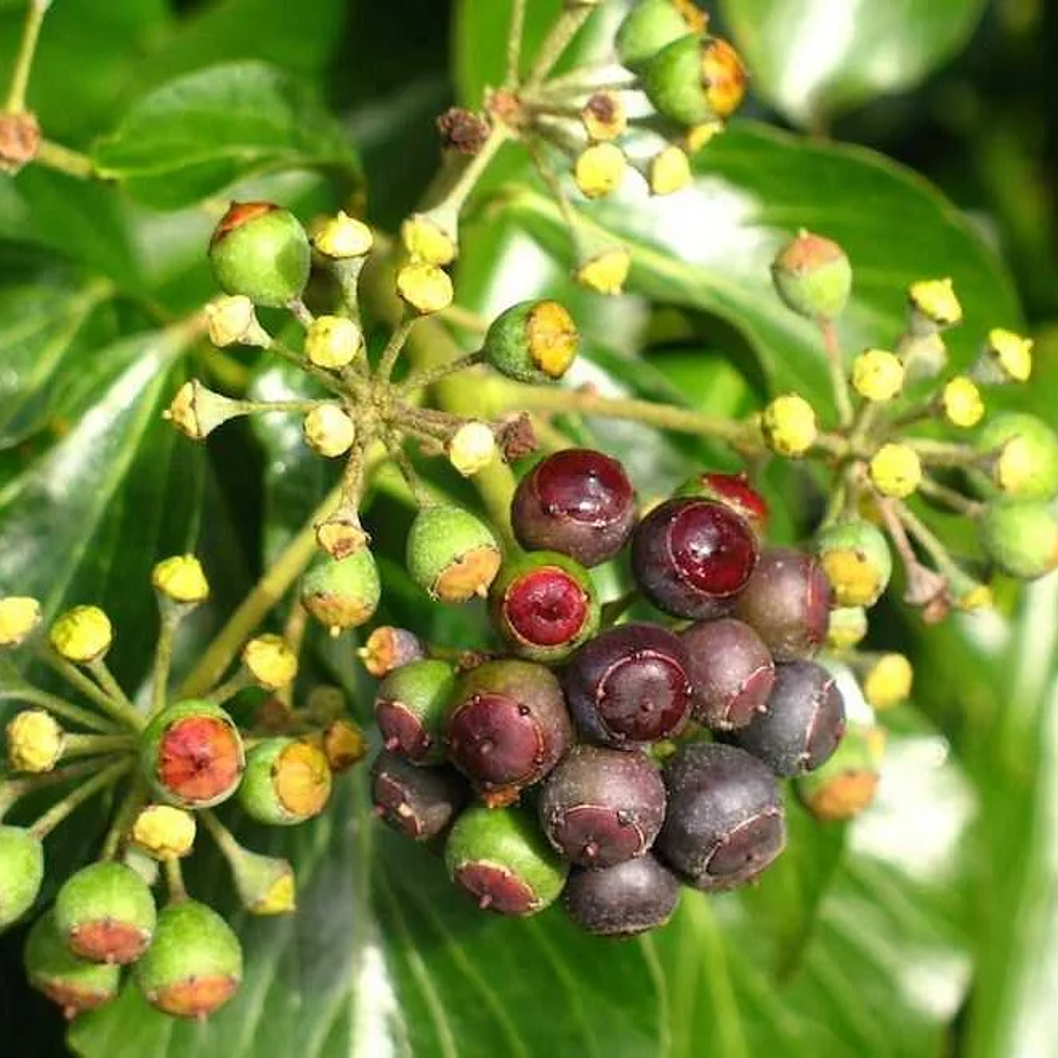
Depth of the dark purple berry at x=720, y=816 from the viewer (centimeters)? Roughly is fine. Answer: 17 cm.
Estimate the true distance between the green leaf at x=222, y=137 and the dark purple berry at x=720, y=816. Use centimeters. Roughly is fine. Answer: 6 cm.
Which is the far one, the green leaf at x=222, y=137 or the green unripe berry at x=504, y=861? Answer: The green leaf.
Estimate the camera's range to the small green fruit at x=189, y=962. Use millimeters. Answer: 172 mm.
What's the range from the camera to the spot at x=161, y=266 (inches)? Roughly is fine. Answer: 9 in.
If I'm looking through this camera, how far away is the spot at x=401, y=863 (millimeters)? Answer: 199 mm.
